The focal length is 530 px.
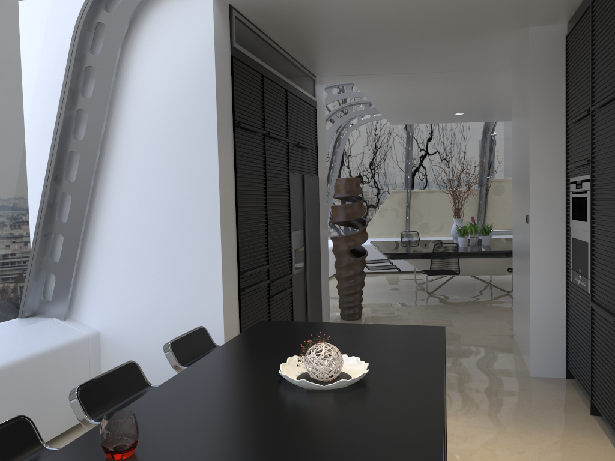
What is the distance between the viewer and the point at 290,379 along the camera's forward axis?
186 centimetres

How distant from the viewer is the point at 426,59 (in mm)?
5252

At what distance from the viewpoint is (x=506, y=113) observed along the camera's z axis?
28.5 feet

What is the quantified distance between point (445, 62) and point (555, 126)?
1495 mm

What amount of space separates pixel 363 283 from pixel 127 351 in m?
3.68

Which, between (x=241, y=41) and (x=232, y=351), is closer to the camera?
(x=232, y=351)

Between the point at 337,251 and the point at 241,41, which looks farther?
the point at 337,251

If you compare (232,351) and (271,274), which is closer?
(232,351)

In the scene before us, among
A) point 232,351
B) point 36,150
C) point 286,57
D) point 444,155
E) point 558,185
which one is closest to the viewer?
point 232,351

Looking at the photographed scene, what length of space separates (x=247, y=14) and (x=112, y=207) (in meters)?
1.71

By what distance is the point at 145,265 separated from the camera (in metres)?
3.70

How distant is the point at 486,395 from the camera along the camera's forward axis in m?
4.08

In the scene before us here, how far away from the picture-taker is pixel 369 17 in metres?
4.03

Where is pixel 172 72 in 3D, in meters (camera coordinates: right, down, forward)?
(-0.90, -1.06, 3.56)

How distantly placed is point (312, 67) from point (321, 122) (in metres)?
0.78

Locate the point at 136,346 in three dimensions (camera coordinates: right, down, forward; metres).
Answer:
(-1.21, 0.82, 3.76)

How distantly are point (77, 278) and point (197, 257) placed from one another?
985mm

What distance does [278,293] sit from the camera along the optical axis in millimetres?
4617

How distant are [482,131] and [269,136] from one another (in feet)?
24.7

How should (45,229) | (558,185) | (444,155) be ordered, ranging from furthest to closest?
(444,155) > (558,185) > (45,229)

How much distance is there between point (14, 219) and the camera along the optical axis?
3.52 m

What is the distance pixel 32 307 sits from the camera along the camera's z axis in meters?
3.88

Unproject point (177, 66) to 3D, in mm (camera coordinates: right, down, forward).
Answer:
(-867, -1091, 3550)
